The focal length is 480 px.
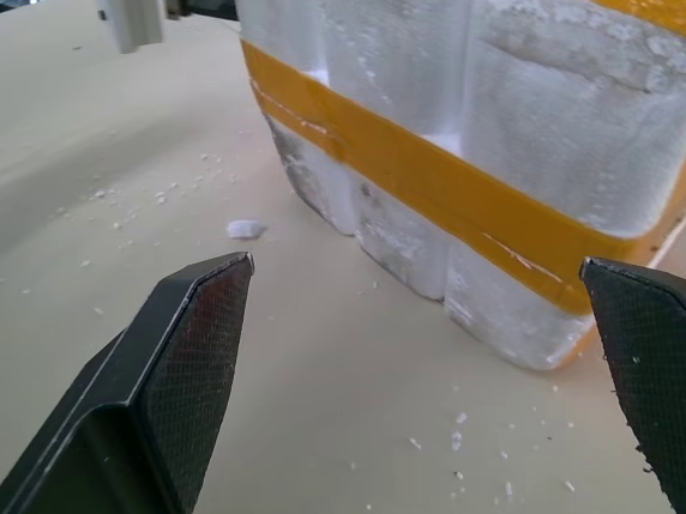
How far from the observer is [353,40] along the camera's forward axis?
208 millimetres

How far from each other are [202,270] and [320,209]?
0.837 feet

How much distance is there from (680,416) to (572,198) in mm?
103

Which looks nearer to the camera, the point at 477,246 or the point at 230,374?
the point at 230,374

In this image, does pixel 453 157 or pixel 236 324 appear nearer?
pixel 236 324

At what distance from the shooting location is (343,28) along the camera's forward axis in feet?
0.688

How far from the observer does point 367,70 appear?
21.1 centimetres

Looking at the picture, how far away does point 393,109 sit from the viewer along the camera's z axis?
0.690ft

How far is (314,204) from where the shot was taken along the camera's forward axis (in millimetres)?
343

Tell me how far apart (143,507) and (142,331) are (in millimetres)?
23

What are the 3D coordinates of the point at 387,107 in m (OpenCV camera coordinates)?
(0.021, -0.068, 0.213)

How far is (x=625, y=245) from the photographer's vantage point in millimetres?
156

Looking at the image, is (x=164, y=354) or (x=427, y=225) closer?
(x=164, y=354)

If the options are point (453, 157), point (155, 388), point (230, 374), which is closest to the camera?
point (155, 388)

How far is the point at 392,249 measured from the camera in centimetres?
28.8

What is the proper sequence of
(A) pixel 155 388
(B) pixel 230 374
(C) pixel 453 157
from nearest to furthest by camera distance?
(A) pixel 155 388 < (B) pixel 230 374 < (C) pixel 453 157

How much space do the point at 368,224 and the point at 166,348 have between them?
9.22 inches

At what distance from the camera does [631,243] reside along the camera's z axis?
6.12 inches

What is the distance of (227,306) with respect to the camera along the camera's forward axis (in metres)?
0.088

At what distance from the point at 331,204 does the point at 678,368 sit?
25.8 cm

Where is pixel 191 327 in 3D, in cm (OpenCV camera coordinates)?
(-2.3, 1.1, 7.1)

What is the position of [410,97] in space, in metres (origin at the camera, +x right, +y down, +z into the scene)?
(0.029, -0.068, 0.199)
